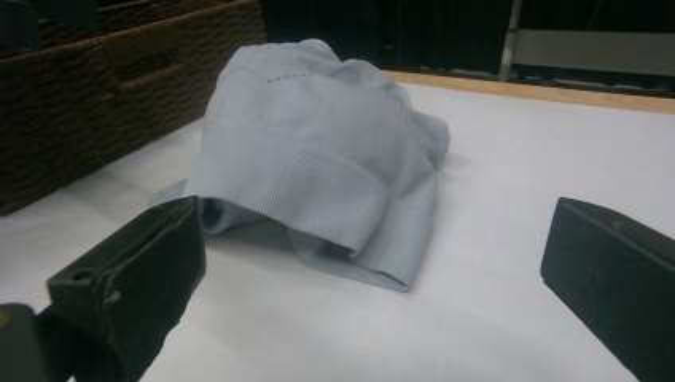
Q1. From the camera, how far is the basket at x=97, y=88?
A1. 34.9 centimetres.

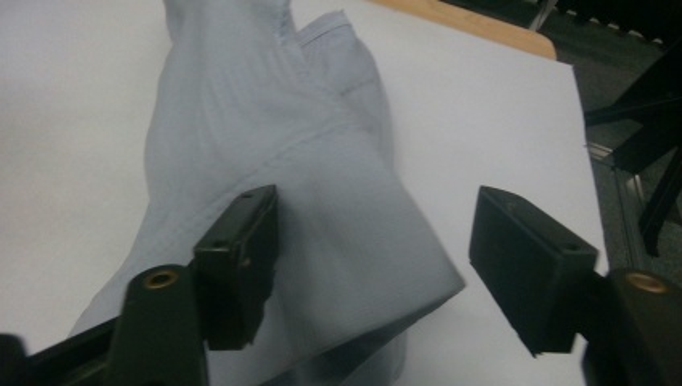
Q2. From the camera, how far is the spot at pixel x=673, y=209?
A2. 119.7 centimetres.

